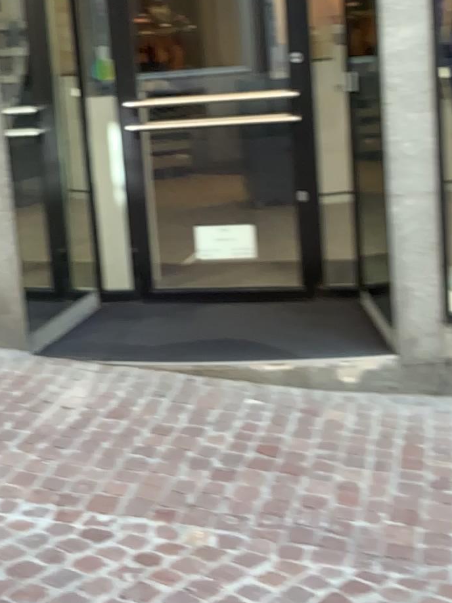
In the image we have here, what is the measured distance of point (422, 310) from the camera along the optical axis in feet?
14.9

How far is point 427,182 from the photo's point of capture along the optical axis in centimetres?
436

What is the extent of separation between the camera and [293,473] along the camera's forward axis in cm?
383

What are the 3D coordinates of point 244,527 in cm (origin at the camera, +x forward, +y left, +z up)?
(342, -6, -70)

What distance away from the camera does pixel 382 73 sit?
4.34 metres

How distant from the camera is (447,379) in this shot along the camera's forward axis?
181 inches

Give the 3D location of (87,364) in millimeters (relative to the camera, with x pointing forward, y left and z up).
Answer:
(4690, 613, -278)

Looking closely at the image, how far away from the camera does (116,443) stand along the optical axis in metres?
3.99

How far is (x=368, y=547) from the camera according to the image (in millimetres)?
3343

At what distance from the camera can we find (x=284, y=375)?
4.58 metres

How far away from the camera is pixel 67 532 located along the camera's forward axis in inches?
131
